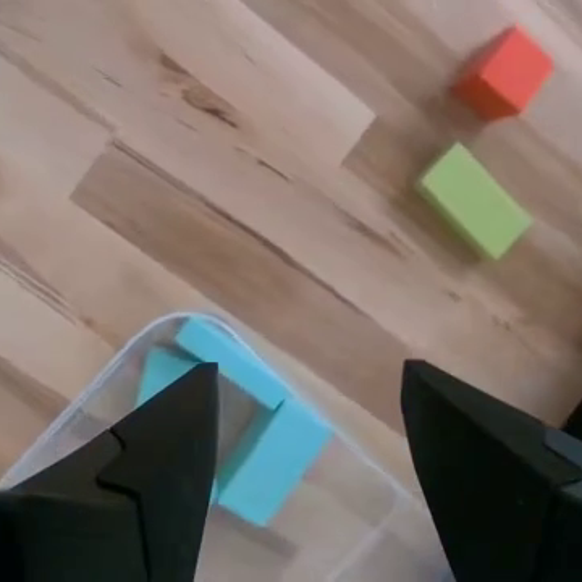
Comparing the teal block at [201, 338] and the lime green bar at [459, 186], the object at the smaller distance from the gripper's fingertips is the teal block.
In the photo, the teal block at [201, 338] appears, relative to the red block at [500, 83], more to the left.
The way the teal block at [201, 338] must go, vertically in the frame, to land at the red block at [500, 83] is up.
